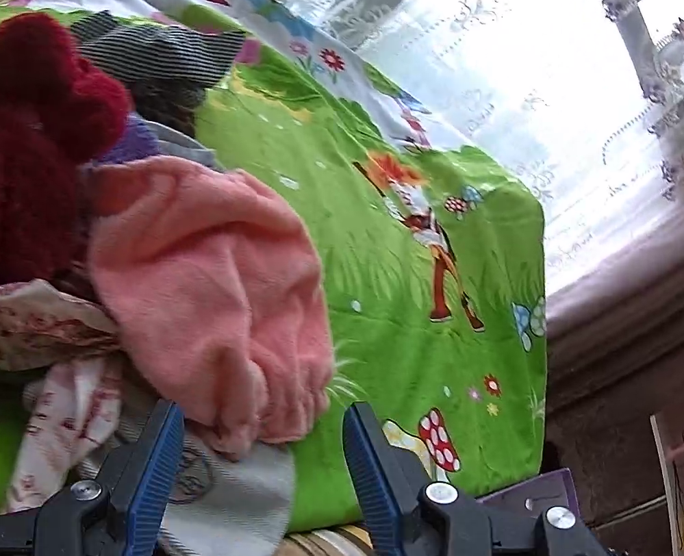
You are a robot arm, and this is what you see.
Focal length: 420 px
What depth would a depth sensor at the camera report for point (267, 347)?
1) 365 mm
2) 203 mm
2)
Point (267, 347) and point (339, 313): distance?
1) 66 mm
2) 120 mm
2)
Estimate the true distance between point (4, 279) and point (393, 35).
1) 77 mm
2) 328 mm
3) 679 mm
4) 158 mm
3)
